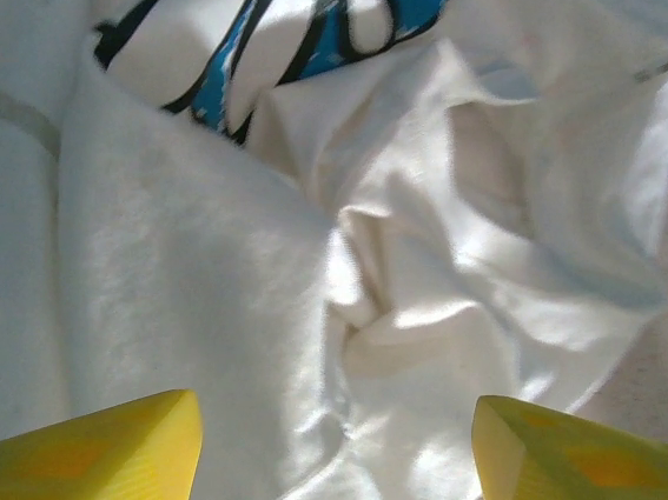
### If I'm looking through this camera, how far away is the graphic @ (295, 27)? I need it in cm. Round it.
Its depth is about 18 cm.

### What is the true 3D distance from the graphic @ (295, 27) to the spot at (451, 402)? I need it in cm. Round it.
It comes to 17 cm.

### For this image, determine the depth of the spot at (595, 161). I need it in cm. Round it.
Approximately 32 cm.

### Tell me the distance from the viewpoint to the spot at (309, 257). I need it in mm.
Somewhere near 141 mm.

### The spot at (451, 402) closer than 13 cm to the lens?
No.

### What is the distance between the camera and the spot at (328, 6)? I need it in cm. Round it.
It's roughly 18 cm from the lens.

